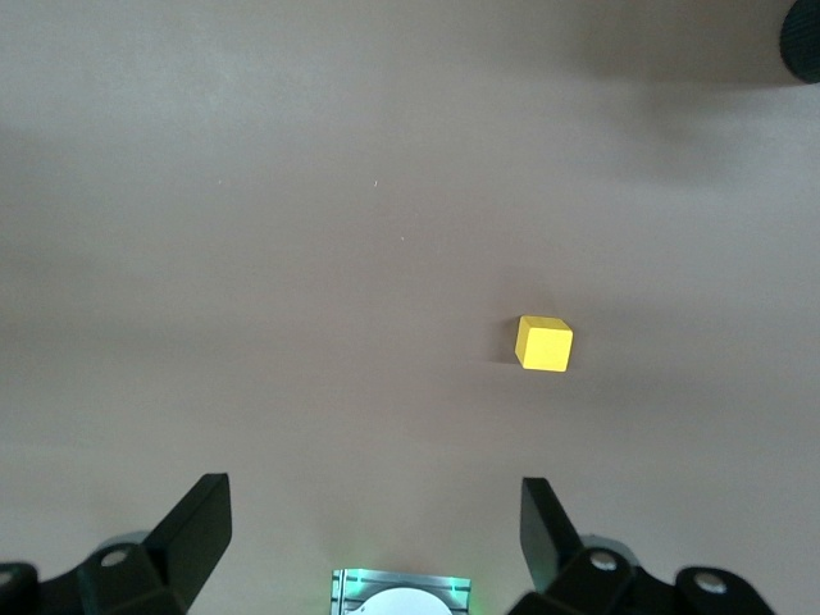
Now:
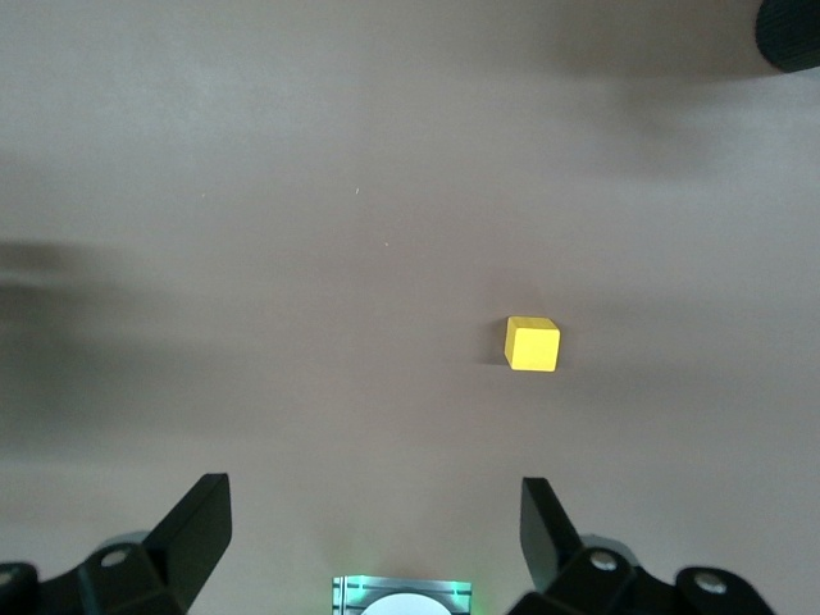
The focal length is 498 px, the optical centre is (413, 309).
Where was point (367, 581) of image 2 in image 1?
[366, 574]
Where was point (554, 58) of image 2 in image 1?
[578, 59]
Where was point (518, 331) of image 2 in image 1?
[531, 330]
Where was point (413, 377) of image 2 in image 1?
[422, 372]
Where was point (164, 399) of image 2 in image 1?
[171, 385]
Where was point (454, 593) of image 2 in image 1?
[452, 589]
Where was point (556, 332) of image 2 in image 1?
[569, 333]
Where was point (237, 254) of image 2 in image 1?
[252, 242]
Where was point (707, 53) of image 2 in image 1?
[731, 60]
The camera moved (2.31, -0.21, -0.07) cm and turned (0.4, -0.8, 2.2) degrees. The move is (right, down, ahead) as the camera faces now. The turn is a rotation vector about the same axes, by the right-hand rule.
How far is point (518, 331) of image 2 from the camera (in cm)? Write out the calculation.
Match in image 1: (531, 330)
Lens distortion: small
Without the rotation = (531, 330) rotated by (-0.4, 0.8, -2.2) degrees = (539, 329)
Disparity in x = 539 - 518 = 21 px
Pixels from centre = 539 - 413 = 126 px
Depth = (focal length * move right - pixels from centre * move ahead) / disparity = (498 * 2.31 - 126 * (-0.07)) / 21 = (1150.38 - (-8.82)) / 21 = 1159.2 / 21 = 55.2 cm
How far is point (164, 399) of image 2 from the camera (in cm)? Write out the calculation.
Match in image 1: (171, 385)
Lens distortion: small
Without the rotation = (171, 385) rotated by (-0.4, 0.8, -2.2) degrees = (182, 397)
Disparity in x = 182 - 164 = 18 px
Pixels from centre = 182 - 413 = -231 px
Depth = (focal length * move right - pixels from centre * move ahead) / disparity = (498 * 2.31 - (-231) * (-0.07)) / 18 = (1150.38 - 16.17) / 18 = 1134.21 / 18 = 63.0 cm
